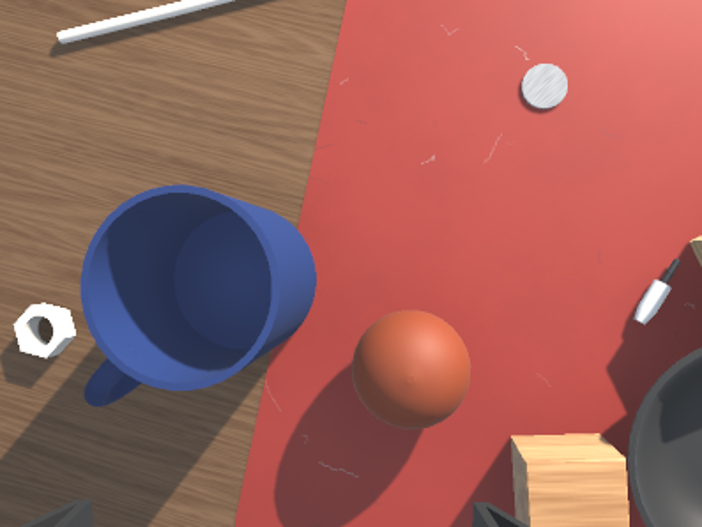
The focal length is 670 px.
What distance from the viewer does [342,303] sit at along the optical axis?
35.5cm

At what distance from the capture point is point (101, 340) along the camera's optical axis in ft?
0.860

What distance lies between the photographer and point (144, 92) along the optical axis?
36.4 cm

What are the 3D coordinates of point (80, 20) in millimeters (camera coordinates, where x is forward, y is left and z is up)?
(367, 150, 135)

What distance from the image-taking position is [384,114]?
0.353 meters

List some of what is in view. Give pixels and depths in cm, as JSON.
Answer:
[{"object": "nut", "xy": [32, 336], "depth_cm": 36.4}, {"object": "plug", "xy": [655, 296], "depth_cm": 33.3}, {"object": "ball", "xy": [411, 370], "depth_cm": 29.6}, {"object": "mug", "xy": [190, 290], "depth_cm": 35.8}, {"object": "block", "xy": [573, 492], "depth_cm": 30.3}, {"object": "coin", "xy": [545, 85], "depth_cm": 34.3}]

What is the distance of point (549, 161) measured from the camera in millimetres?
346

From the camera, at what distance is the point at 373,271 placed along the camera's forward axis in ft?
1.161

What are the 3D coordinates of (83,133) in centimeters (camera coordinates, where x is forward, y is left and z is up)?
(36.8, 14.8, 7.2)

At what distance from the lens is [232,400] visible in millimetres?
362

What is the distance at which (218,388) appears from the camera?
36.2 centimetres
